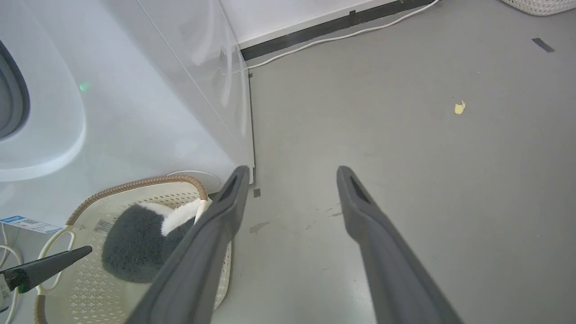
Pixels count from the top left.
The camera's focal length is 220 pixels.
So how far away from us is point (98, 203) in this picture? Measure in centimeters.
41.7 centimeters.

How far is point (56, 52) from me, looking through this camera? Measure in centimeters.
21.1 centimeters.

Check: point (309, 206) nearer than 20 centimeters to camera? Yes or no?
No.

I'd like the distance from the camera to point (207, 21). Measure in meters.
0.460 meters.

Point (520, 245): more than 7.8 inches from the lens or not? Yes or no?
Yes.

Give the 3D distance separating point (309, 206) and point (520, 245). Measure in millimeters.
356 millimeters.

